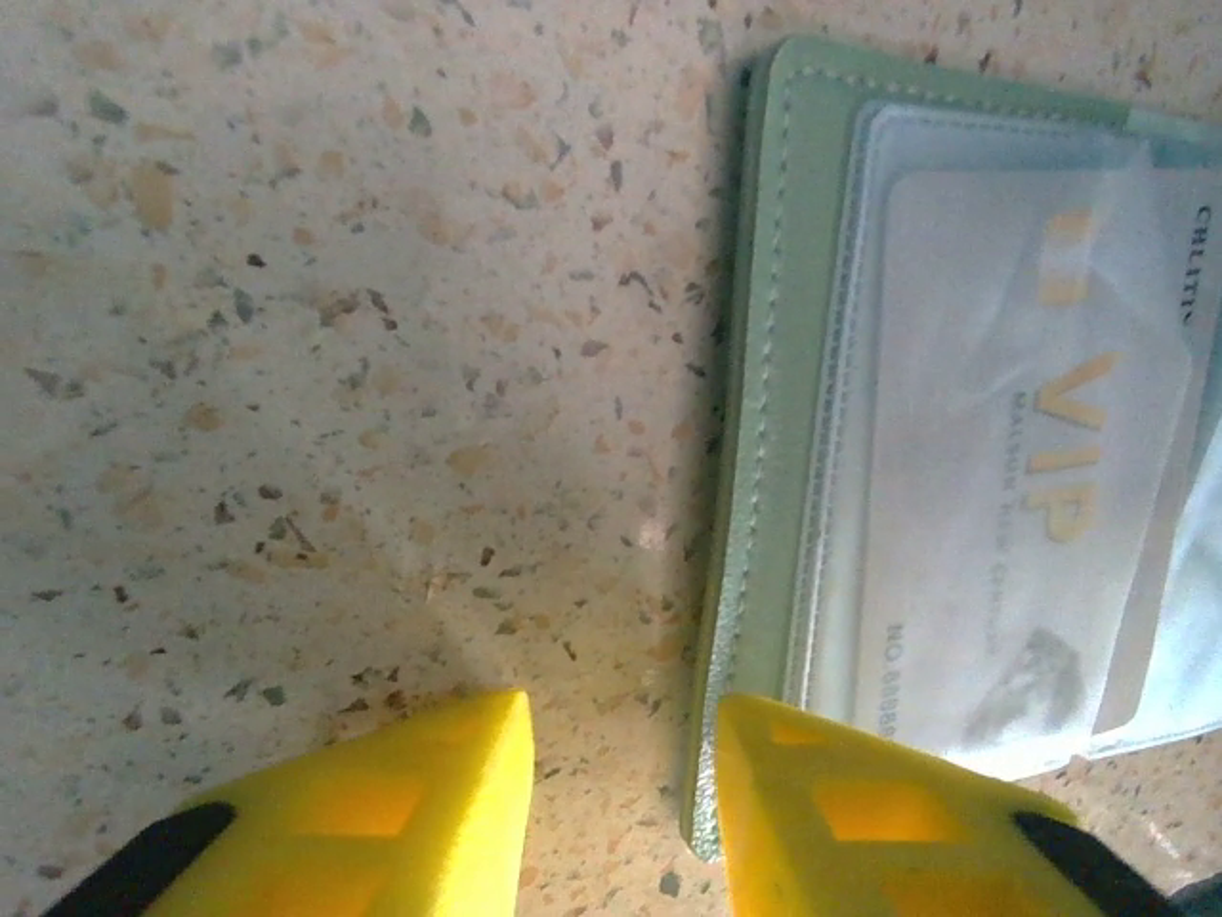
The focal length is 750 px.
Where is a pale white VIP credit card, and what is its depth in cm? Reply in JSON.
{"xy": [1037, 363], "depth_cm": 10.1}
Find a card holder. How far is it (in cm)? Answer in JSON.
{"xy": [846, 123], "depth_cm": 8.8}
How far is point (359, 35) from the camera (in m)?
0.067
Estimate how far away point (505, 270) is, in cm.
7.8
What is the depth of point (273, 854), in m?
0.057
